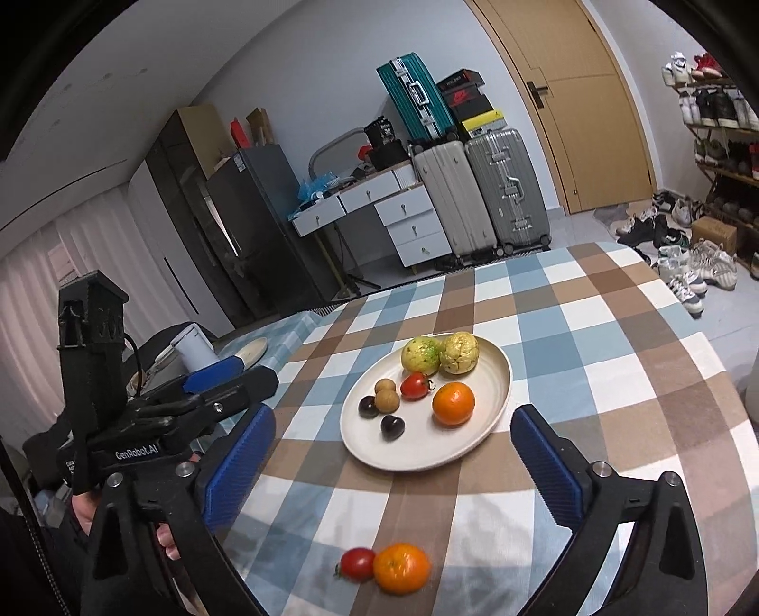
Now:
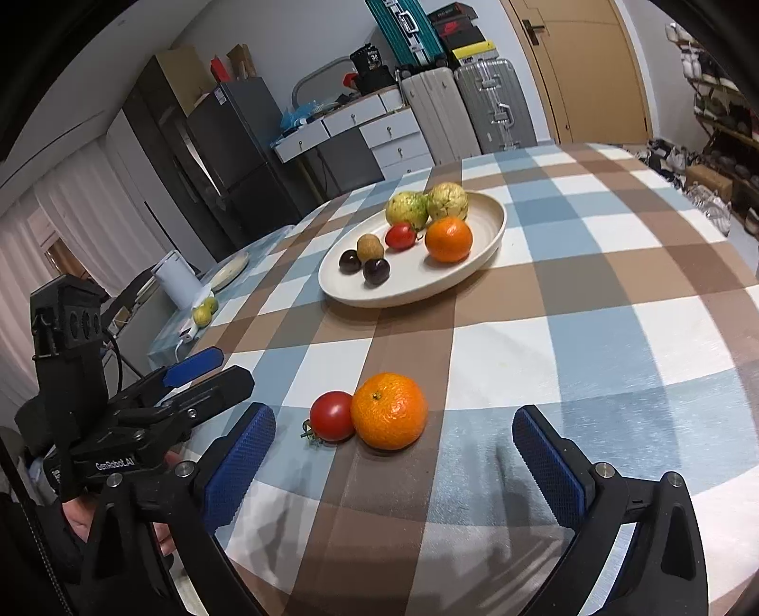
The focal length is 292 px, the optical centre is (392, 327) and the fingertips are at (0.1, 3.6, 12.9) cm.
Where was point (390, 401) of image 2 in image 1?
[402, 567]
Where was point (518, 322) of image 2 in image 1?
[511, 495]
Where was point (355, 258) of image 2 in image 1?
[373, 406]
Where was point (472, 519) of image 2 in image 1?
out of view
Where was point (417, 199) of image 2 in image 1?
[430, 348]
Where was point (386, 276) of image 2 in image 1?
[401, 432]
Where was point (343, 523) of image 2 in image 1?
out of view
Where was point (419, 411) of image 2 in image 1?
[424, 572]
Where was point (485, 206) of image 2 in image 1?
[493, 355]
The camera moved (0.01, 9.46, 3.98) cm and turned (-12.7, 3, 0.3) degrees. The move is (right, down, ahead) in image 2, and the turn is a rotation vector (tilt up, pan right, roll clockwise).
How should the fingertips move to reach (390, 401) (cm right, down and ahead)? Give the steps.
Match in image 1: (402, 567)
Lens distortion: too large to triangulate
Estimated depth: about 14.6 cm
Right of the camera = (x - centre x) * depth / focal length = (390 - 392) * 14.6 / 292 = -0.1 cm
Down from the camera = (y - centre y) * depth / focal length = (401 - 327) * 14.6 / 292 = 3.7 cm
From the fingertips = (right, down, depth) - fingertips = (-0.1, 3.7, 14.6) - (0.1, 3.6, 12.9) = (-0.2, 0.1, 1.7) cm
Between the fingers? no
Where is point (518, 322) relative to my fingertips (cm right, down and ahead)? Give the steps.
Match in image 1: (511, 495)
Lens distortion: too large to triangulate
Estimated depth: about 18.7 cm
Right of the camera: about 8.7 cm
Down from the camera: about -0.3 cm
From the fingertips = (right, down, depth) - fingertips = (8.7, -0.3, 18.7) - (0.1, 3.6, 12.9) = (8.6, -3.9, 5.8) cm
Between the fingers? no
